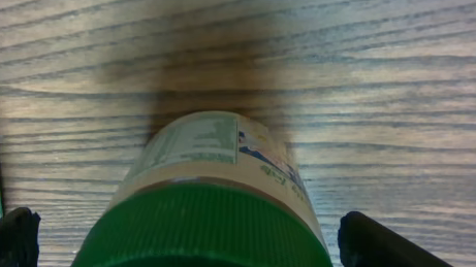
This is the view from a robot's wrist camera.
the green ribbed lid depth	6.3 centimeters
